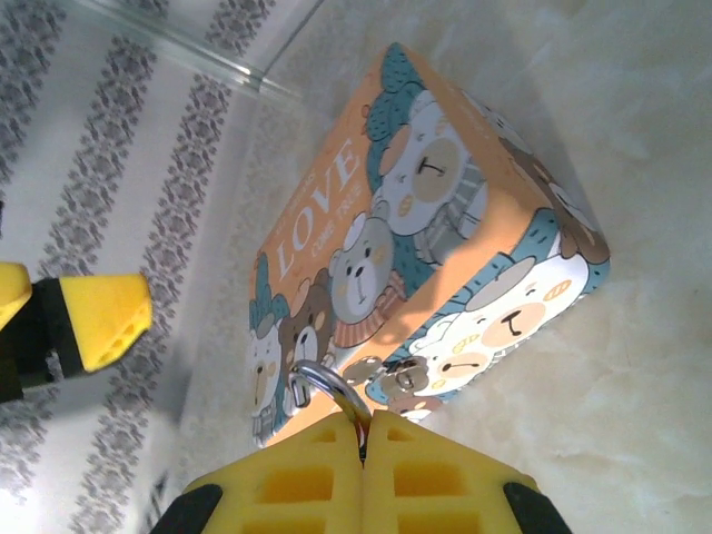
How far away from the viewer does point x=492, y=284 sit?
150mm.
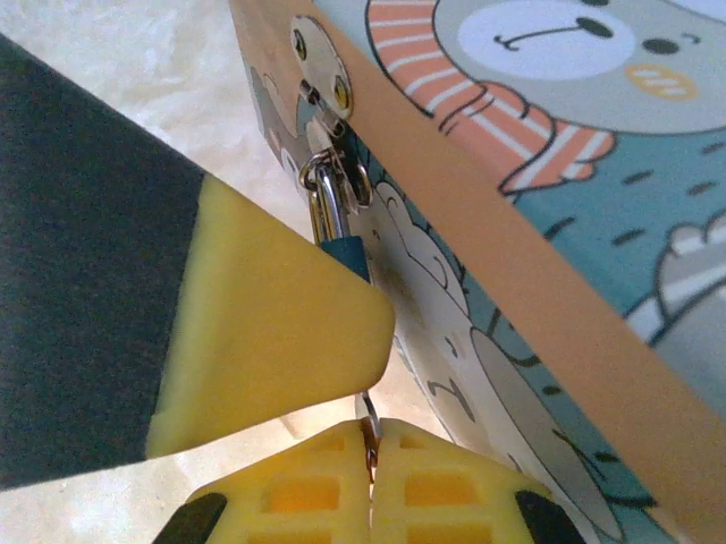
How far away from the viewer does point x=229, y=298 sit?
55mm.
